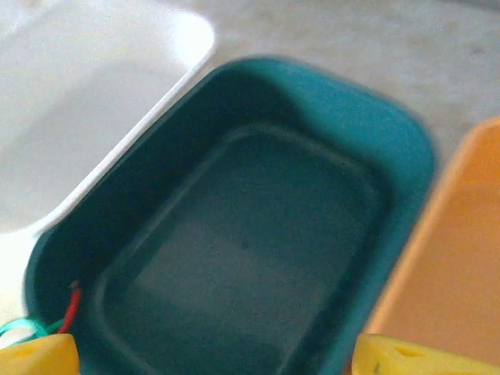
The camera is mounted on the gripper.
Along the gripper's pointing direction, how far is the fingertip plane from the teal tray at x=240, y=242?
About 154 millimeters

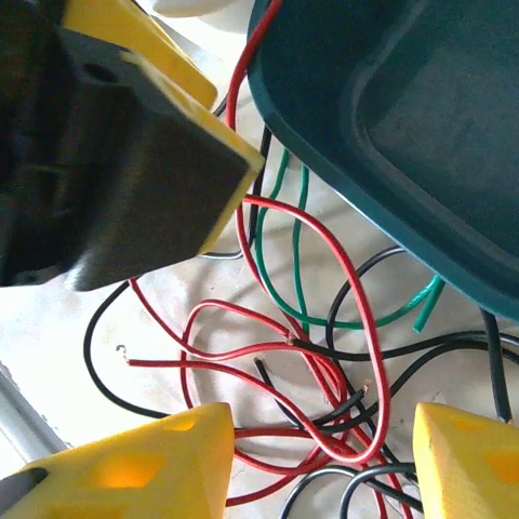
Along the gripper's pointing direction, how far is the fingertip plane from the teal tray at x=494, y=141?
About 107 millimeters

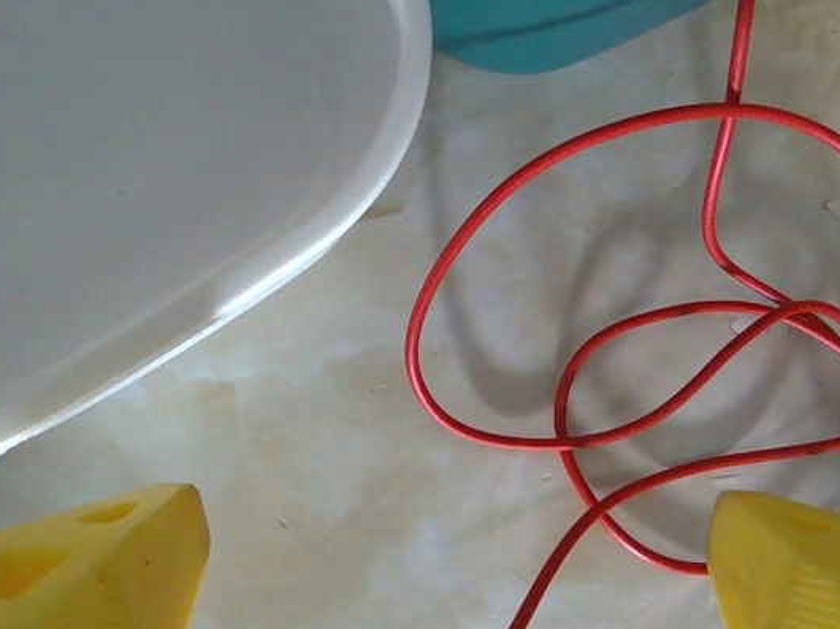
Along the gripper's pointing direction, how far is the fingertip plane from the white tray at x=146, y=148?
About 94 millimeters

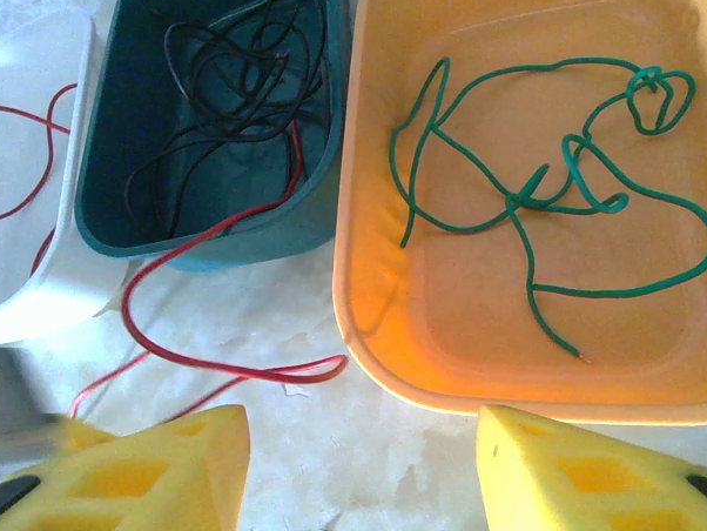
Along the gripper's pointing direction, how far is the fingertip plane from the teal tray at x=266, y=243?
About 149 millimeters

